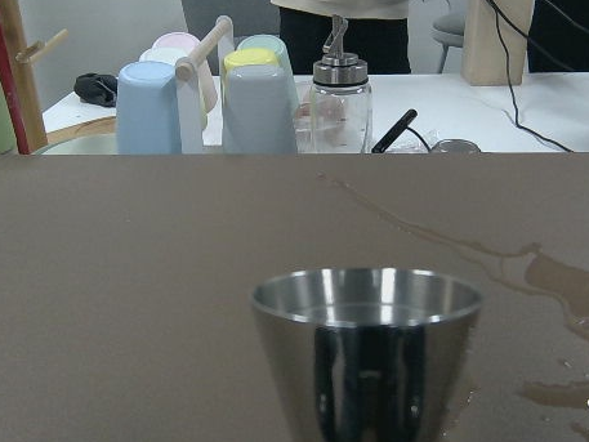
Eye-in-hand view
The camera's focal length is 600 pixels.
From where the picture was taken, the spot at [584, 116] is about 0.909 m away.
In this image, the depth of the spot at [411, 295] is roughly 0.229 m.
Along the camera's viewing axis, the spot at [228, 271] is 0.353 m out.
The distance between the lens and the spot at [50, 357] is 0.292 m.
